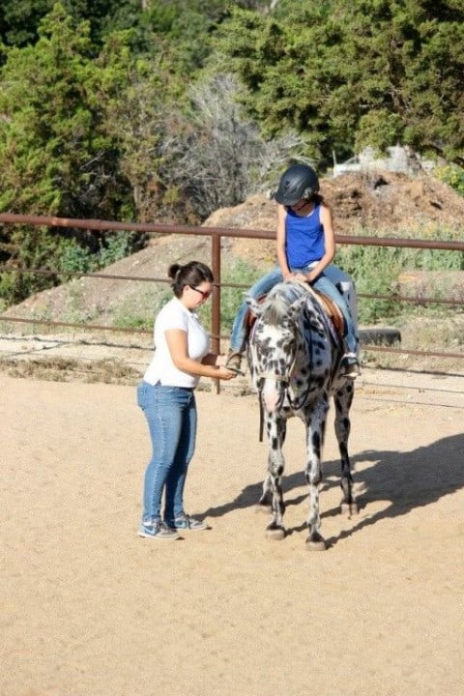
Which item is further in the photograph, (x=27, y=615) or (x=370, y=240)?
(x=370, y=240)

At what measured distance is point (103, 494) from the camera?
14944mm

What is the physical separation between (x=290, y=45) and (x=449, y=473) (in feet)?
72.7

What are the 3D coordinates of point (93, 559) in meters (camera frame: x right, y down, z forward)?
(-0.75, 1.14, 12.57)

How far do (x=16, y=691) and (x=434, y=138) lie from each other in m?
25.8

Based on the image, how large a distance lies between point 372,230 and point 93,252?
1105cm

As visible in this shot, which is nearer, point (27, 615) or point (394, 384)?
point (27, 615)

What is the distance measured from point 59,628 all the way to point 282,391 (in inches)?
78.2

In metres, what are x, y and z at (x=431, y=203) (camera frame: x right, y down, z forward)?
(3.21, -2.32, 37.55)

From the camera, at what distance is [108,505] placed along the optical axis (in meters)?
14.5

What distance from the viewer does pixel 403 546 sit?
13.0 meters

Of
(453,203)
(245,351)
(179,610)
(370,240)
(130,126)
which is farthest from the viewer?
(130,126)

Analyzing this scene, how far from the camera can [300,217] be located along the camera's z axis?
1396cm

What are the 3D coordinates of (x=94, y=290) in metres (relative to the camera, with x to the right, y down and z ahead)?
(-2.02, -0.85, 34.36)

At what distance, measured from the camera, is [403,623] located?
1085 centimetres

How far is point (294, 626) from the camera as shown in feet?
35.2

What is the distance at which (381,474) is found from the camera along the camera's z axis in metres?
16.0

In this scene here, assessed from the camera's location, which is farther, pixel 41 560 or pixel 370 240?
pixel 370 240

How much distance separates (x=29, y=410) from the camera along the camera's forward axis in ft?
62.3

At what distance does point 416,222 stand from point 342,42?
315 centimetres

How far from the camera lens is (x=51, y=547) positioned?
1298cm

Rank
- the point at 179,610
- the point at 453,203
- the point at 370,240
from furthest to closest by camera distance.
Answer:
the point at 453,203
the point at 370,240
the point at 179,610

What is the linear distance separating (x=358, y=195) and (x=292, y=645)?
26.7 metres
